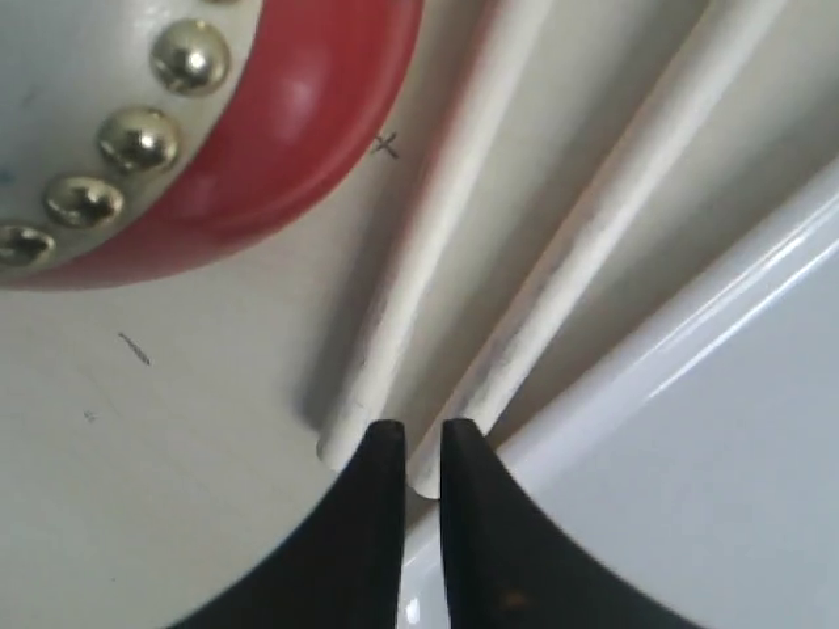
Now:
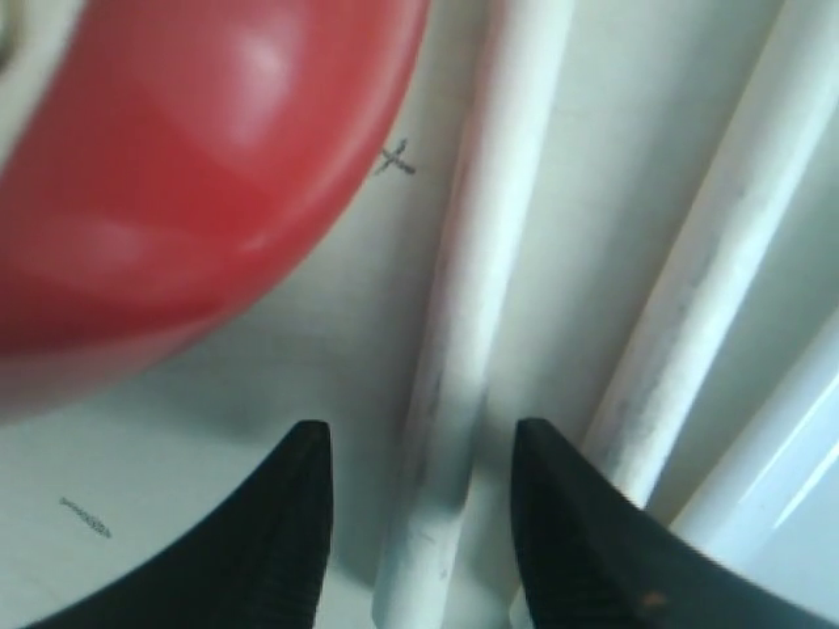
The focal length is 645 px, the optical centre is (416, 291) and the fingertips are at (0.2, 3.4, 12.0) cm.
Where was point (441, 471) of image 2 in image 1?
[377, 365]
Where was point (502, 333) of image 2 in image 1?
[434, 280]
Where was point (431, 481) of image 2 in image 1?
[370, 370]
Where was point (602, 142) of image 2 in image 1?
[525, 164]
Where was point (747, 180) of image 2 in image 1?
[597, 208]
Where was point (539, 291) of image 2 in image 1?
[463, 258]
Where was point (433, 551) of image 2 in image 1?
[362, 413]
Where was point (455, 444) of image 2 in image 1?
[389, 350]
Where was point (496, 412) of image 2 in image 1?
[421, 329]
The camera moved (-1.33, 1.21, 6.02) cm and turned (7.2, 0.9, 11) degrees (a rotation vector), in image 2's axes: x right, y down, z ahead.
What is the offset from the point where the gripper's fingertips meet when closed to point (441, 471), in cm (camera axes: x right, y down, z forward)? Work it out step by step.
Match in image 1: (377, 365)
Lens distortion: small
Without the rotation = (377, 365) rotated by (-7.2, -0.9, -11) degrees = (389, 456)
Shift in x = 389 − 441 = -52 px
Pixels from centre = 389 − 416 = -27 px
Depth = (focal length × move right − pixels from centre × move ahead) ÷ shift = (645 × (-1.33) − (-27) × 6.02) ÷ (-52) = (-857.85 − (-162.54)) ÷ (-52) = -695.31 ÷ (-52) = 13.4 cm
Right of the camera = (x − centre x) × depth ÷ focal length = (441 − 416) × 13.4 ÷ 645 = 0.5 cm
Down from the camera = (y − centre y) × depth ÷ focal length = (471 − 291) × 13.4 ÷ 645 = 3.7 cm
Offset = (right, down, depth) − fingertips = (0.5, 3.7, 13.4) − (0.2, 3.4, 12.0) = (0.3, 0.3, 1.4) cm
Between the fingers? maybe
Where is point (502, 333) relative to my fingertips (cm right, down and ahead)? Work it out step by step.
Match in image 1: (434, 280)
Lens distortion: small
Without the rotation = (434, 280) rotated by (-7.2, -0.9, -11) degrees = (429, 359)
Shift in x = 429 − 502 = -73 px
Pixels from centre = 429 − 416 = 13 px
Depth = (focal length × move right − pixels from centre × move ahead) ÷ shift = (645 × (-1.33) − 13 × 6.02) ÷ (-73) = (-857.85 − 78.26) ÷ (-73) = -936.11 ÷ (-73) = 12.8 cm
Right of the camera = (x − centre x) × depth ÷ focal length = (502 − 416) × 12.8 ÷ 645 = 1.7 cm
Down from the camera = (y − centre y) × depth ÷ focal length = (333 − 291) × 12.8 ÷ 645 = 0.8 cm
Offset = (right, down, depth) − fingertips = (1.7, 0.8, 12.8) − (0.2, 3.4, 12.0) = (1.5, -2.6, 0.8) cm
Between the fingers? no
